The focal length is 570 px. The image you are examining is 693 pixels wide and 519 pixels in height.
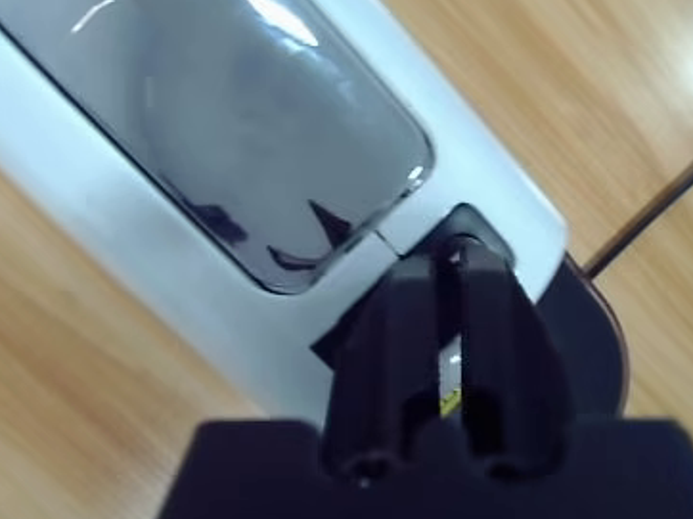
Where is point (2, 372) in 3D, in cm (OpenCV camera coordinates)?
(-17.8, 6.0, 32.7)

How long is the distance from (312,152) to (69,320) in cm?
25.4

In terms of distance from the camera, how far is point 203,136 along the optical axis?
0.125 metres

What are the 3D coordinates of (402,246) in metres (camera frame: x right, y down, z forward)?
(0.012, -0.003, 0.124)

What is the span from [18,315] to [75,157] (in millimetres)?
236

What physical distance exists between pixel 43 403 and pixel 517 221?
293mm

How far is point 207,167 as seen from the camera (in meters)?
0.125

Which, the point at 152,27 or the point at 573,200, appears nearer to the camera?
the point at 152,27

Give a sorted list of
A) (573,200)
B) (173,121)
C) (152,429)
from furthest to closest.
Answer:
(573,200) → (152,429) → (173,121)

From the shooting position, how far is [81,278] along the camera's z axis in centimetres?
33.1

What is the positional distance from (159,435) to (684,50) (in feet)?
1.354

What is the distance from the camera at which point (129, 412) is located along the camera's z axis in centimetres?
33.2

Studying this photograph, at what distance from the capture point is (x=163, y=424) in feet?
1.093

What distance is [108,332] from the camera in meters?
0.332

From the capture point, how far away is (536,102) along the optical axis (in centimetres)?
35.5

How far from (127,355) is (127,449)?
0.052 metres

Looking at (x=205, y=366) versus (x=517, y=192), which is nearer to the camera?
(x=517, y=192)

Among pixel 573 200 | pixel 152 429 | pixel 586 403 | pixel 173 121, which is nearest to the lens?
pixel 173 121

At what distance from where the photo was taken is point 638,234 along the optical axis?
14.19 inches

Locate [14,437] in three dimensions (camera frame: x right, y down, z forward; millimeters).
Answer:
(-174, 95, 326)

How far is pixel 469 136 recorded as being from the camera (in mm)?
134

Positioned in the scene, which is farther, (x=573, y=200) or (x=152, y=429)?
(x=573, y=200)
